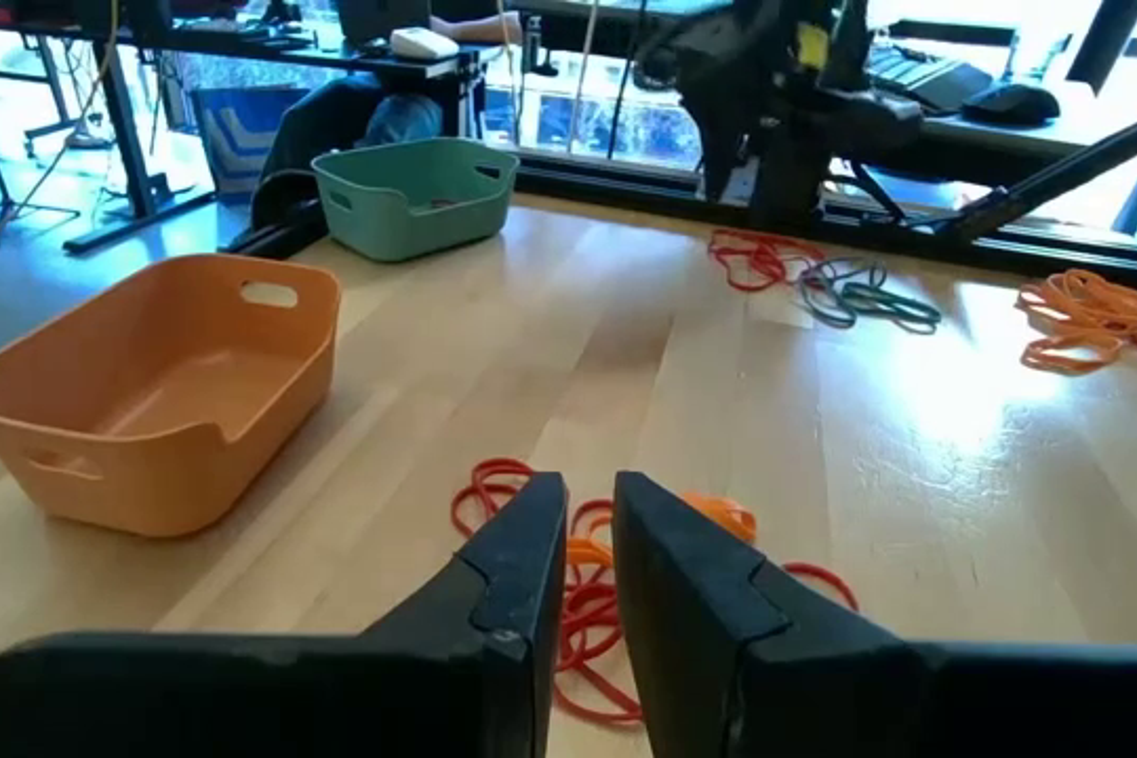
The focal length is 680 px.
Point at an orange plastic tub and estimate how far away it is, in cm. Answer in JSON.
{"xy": [133, 407], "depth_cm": 33.3}
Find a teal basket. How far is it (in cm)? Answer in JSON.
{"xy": [424, 182], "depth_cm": 61.0}
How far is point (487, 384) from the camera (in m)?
0.38
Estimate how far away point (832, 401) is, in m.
0.39
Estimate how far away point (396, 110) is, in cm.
220.0
